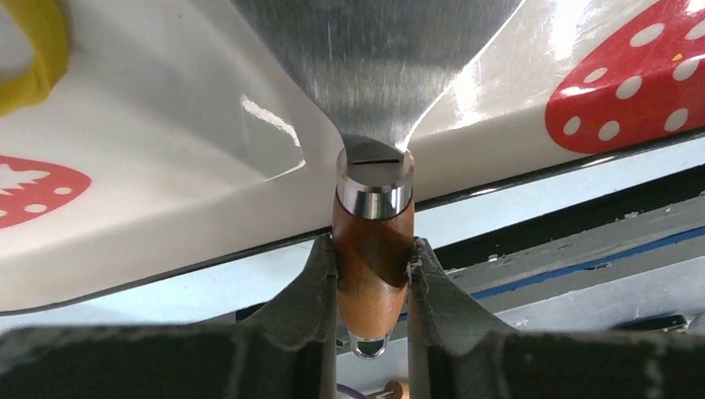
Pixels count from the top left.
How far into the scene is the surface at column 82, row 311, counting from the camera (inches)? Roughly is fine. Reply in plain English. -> The depth of the surface at column 82, row 311 is 9 in.
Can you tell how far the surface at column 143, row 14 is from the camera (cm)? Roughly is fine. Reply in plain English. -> The camera sees the surface at column 143, row 14 at a depth of 9 cm.
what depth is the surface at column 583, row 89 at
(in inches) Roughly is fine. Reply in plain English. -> Seen from the camera, the surface at column 583, row 89 lies at a depth of 5 in.
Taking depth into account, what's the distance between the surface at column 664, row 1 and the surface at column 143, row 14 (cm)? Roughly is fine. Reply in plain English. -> The distance of the surface at column 664, row 1 from the surface at column 143, row 14 is about 12 cm.
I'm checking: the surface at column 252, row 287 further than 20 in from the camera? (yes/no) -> no
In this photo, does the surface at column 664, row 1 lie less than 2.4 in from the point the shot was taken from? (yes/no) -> no
